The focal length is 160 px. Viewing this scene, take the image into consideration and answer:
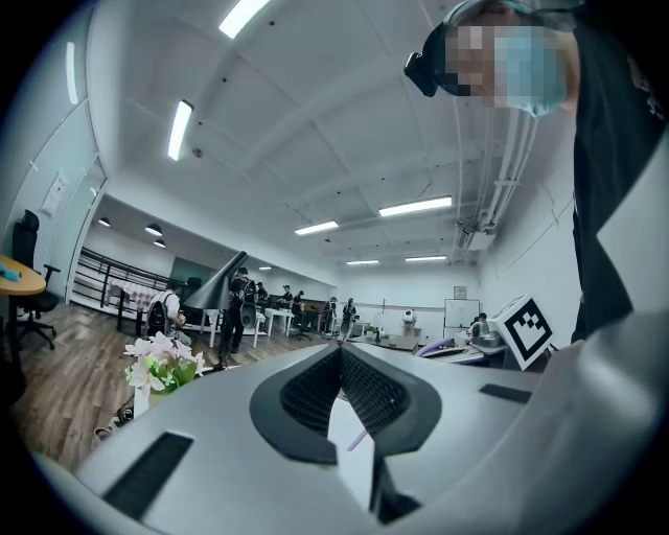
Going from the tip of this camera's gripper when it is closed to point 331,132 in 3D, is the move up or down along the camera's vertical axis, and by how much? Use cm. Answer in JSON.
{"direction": "up", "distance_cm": 223.4}

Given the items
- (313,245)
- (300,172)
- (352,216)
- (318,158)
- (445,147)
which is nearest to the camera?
(445,147)

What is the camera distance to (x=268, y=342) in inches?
134.89

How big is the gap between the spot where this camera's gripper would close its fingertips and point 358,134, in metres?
2.95

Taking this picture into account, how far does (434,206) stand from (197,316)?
5083 mm

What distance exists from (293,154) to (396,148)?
1.88 m

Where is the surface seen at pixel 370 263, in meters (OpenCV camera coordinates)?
(1.272, -0.103, 5.655)

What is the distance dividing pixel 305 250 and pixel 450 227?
15.321 ft

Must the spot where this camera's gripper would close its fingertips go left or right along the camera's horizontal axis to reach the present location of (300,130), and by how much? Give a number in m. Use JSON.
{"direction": "left", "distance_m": 0.588}

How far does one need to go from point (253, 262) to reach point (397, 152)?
5.84 meters

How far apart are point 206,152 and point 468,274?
25.959 feet

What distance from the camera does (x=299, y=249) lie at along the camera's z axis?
18.677ft

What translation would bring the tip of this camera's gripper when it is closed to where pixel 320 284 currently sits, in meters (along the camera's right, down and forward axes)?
(-0.556, 0.598, 5.500)

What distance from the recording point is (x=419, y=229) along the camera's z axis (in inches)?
154.37

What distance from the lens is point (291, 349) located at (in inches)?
126.04

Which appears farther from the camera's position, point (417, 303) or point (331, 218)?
point (417, 303)

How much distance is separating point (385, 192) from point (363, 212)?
857 millimetres

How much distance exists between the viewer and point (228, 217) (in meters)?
3.45

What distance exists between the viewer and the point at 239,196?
3627 millimetres

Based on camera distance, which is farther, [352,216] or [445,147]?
[352,216]

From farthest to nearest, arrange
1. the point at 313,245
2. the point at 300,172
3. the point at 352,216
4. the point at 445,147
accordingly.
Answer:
the point at 313,245 > the point at 352,216 > the point at 300,172 > the point at 445,147

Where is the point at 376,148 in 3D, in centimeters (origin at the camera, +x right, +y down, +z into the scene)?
(69.7, -200.1, 226.4)

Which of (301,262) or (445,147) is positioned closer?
(445,147)

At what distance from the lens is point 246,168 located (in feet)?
9.42

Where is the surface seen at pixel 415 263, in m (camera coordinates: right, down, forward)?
(2.894, -0.103, 5.358)

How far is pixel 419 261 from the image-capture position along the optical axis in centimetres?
529.5

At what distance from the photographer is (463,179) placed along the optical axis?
7.449 feet
